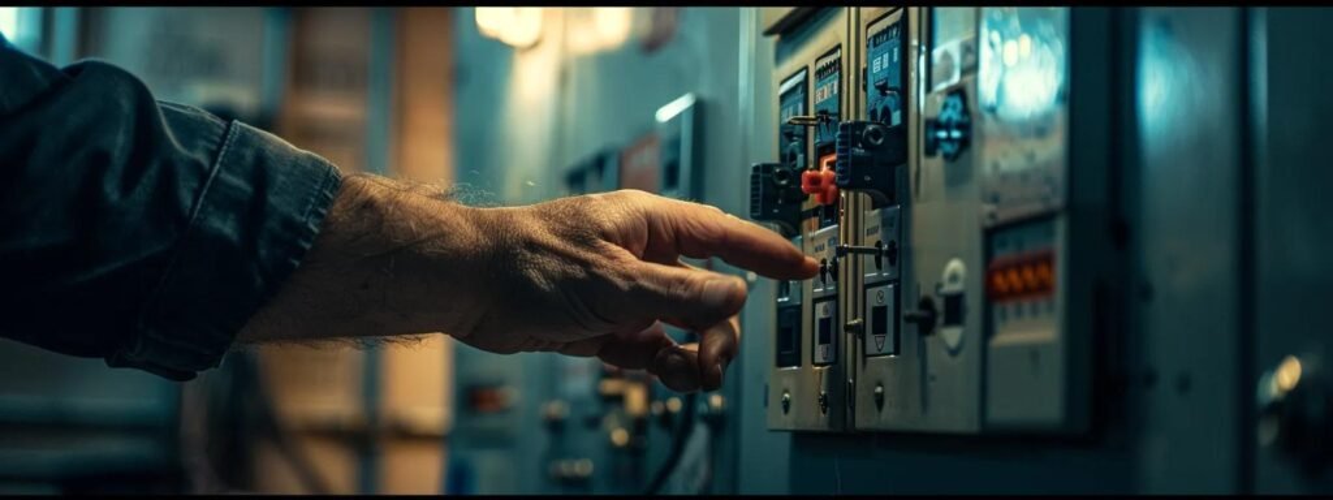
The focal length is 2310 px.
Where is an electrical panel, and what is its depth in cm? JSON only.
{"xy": [935, 219], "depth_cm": 148.1}
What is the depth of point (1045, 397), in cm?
134.1
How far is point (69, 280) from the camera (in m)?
1.521
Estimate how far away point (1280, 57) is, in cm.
123.8
